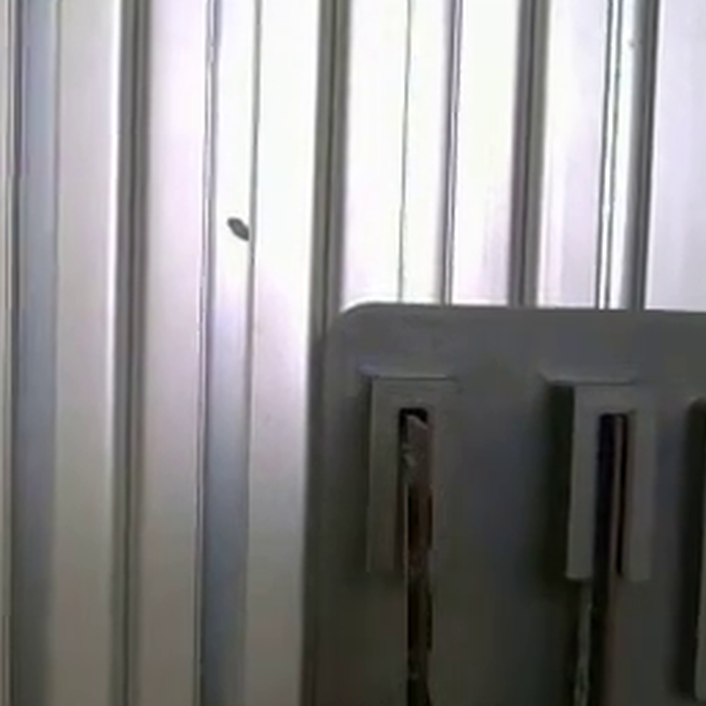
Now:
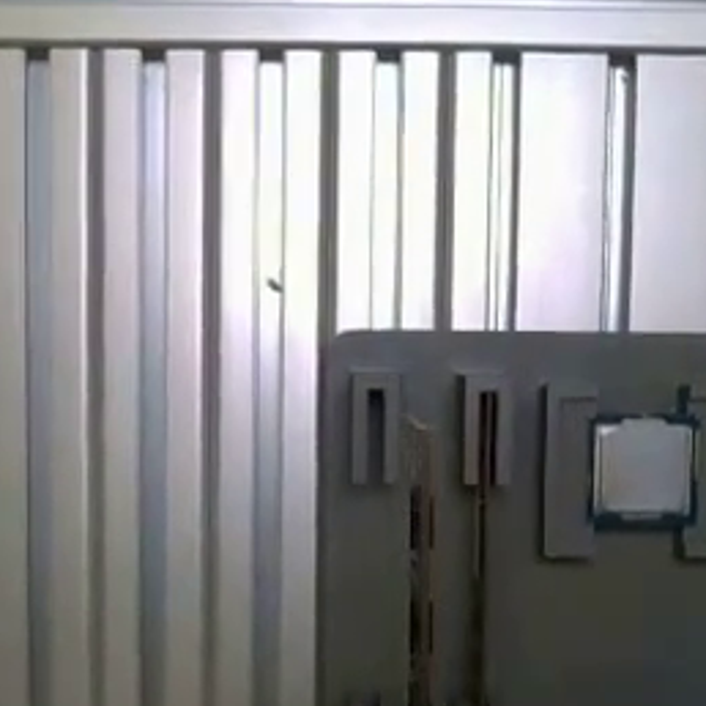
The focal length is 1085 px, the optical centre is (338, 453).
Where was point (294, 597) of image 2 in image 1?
out of view
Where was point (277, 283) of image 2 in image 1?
[244, 222]
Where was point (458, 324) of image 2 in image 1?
[548, 288]
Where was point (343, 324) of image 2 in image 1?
[354, 283]
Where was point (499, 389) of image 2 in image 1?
[634, 414]
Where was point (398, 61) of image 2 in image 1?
out of view
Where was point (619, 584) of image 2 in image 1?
out of view
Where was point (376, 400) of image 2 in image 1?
[410, 421]
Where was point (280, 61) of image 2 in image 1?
out of view
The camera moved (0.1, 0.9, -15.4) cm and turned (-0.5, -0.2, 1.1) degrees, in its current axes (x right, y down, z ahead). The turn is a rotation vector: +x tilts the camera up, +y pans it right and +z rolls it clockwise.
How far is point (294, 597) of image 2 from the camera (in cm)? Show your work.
In image 1: out of view, so can't triangulate
Depth by eye ~ 38.0 cm
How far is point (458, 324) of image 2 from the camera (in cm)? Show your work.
In image 1: (548, 288)
Lens distortion: small
Corrected for the turn = (548, 288) rotated by (0.5, 0.2, -1.1) degrees = (549, 274)
Disparity in x = 549 - 458 = 91 px
Pixels from centre = 549 - 338 = 211 px
Depth = (focal length * move right - pixels from centre * move ahead) / disparity = (1085 * 0.1 - 211 * (-15.4)) / 91 = (108.5 - (-3249.4)) / 91 = 3357.9 / 91 = 36.9 cm
